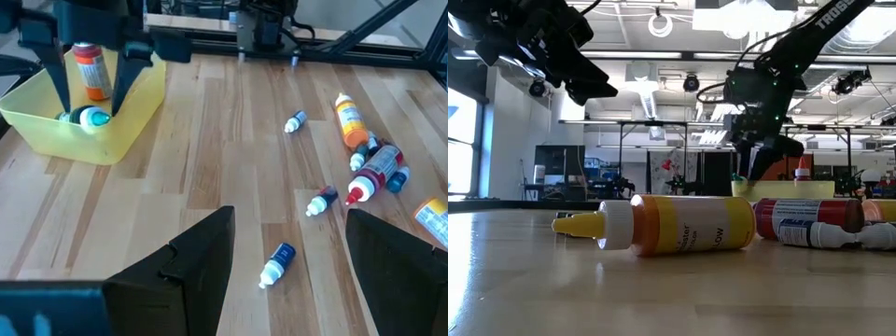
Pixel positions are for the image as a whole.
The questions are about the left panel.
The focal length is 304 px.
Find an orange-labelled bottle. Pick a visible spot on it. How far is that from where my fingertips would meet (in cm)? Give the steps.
Where the fingertips would meet: at (296, 223), depth ≈ 11.0 cm
Orange-labelled bottle: at (91, 69), depth ≈ 41.1 cm
Forward = object depth − fingertip depth = 41.1 − 11.0 = 30.1 cm
Right of the fingertips ≈ -25.4 cm
Down from the fingertips ≈ -15.8 cm
Total distance = √(forward² + right² + down²) = √(30.1² + (-25.4)² + (-15.8)²) = 42.4 cm
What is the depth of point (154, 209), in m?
0.33
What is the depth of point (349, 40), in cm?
61.6
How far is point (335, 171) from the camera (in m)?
0.41
